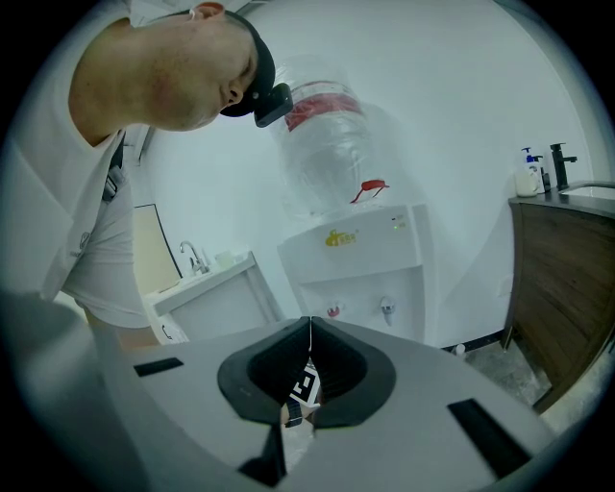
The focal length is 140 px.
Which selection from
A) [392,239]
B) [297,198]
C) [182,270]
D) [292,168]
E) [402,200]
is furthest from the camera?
[182,270]

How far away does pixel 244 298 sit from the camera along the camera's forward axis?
25.86 inches

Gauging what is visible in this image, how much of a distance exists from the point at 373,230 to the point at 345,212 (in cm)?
10.4

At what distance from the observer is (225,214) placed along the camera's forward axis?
75.5 centimetres

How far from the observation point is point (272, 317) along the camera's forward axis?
2.577ft

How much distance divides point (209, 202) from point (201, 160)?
0.296 metres

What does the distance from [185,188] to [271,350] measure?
4.407ft

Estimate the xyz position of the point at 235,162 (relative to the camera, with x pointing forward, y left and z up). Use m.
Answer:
(0.638, 0.373, 0.421)

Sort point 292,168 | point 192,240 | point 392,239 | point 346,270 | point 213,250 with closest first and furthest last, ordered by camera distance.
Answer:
1. point 392,239
2. point 346,270
3. point 292,168
4. point 213,250
5. point 192,240

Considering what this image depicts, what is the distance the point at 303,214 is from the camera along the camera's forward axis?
38.8 centimetres

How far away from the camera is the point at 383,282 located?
23.6 centimetres

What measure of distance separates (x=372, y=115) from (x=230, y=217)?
0.804 metres

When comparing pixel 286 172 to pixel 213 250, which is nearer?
pixel 286 172

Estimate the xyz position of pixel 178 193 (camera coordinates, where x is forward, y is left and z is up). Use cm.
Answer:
(96.0, 112.4, 44.5)

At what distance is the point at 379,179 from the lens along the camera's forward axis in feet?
0.914

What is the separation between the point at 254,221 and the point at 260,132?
1.390 ft

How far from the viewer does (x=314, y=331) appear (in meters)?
0.097

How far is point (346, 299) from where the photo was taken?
27.7 centimetres

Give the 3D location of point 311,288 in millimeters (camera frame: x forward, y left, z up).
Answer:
(306, -6, -94)

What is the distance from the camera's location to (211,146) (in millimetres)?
682

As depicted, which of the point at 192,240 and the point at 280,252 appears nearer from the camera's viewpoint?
the point at 280,252

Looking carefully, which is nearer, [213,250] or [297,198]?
[297,198]

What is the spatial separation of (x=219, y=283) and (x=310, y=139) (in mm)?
605
